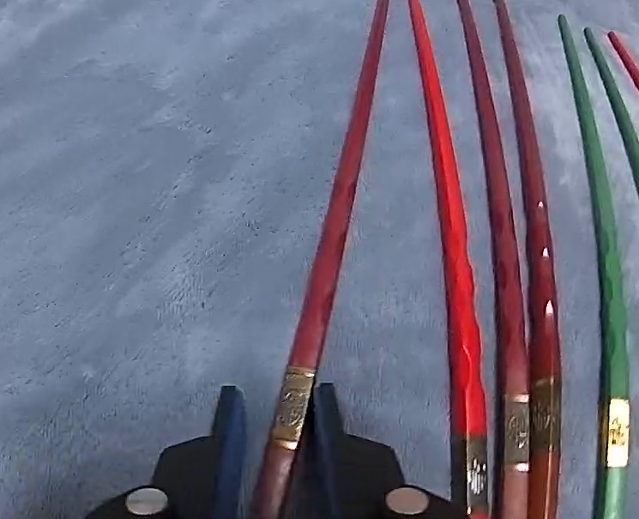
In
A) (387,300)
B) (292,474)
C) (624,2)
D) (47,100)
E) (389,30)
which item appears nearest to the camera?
(292,474)

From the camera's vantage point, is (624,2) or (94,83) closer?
(94,83)

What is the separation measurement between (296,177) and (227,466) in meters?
0.09

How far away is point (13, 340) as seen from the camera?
0.12m

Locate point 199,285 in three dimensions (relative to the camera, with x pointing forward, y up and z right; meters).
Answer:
(0.138, -0.007, -0.032)

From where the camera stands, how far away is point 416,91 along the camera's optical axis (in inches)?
7.35

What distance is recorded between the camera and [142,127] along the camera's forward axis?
0.16 metres

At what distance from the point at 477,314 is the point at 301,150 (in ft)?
0.24

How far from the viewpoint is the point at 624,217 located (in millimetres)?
170

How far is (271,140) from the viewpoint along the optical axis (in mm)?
166

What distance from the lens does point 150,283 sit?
0.446ft

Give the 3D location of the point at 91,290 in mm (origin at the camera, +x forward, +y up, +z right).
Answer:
(133, -8, -61)

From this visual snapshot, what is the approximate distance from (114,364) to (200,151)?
72mm

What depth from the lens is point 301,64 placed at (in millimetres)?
187

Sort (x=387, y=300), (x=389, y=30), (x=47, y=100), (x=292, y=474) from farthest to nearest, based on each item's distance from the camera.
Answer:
1. (x=389, y=30)
2. (x=47, y=100)
3. (x=387, y=300)
4. (x=292, y=474)

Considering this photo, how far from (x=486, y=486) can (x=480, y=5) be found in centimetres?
21.6

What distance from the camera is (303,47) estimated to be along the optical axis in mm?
193

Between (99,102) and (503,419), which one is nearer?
(503,419)

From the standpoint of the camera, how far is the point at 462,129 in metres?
0.18

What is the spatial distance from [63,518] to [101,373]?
0.04 meters

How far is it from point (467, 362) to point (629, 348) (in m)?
0.06

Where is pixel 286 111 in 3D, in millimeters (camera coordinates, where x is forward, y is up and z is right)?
(173, 50, -11)
